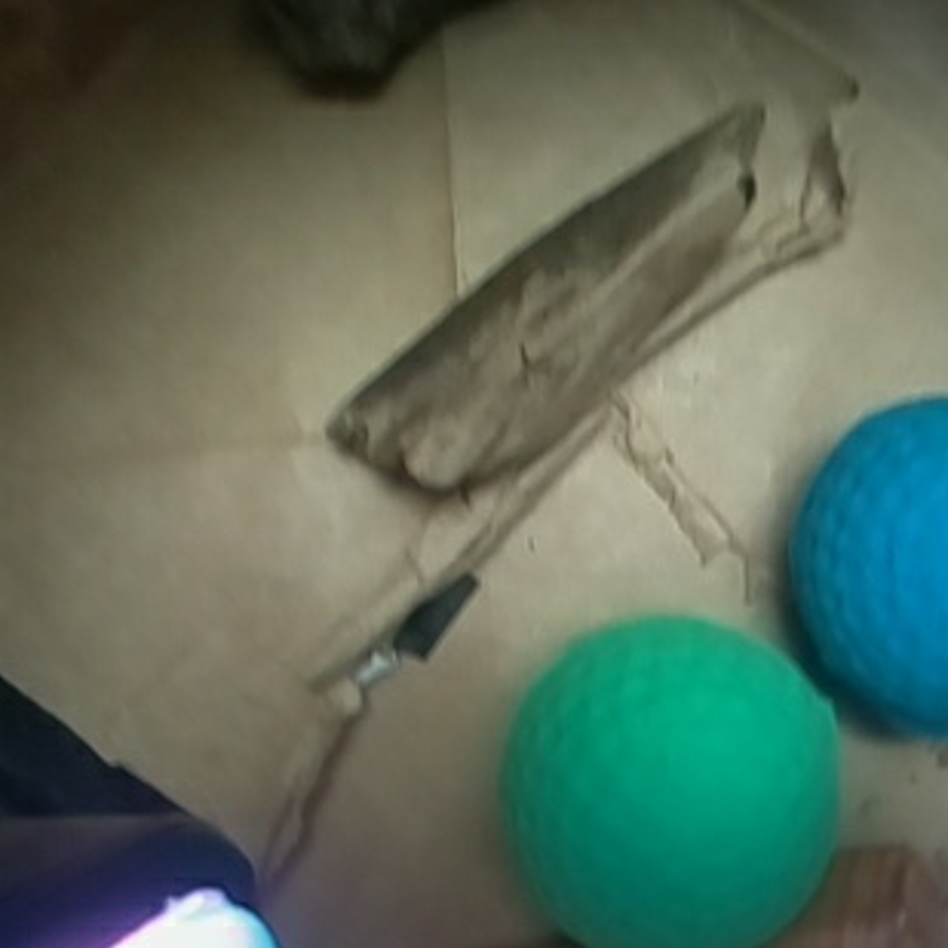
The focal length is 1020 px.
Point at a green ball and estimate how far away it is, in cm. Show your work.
Position in the image: (670, 768)
Endpoints: (504, 793), (836, 793)
Size in pixels = 836 - 504 = 332 px
True size ≈ 3.7 cm
Distance = focal length * true size / size in pixels = 1020 * 3.7 / 332 = 11.4 cm
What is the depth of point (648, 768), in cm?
10.6
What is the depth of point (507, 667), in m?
0.14
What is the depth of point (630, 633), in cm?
11.8
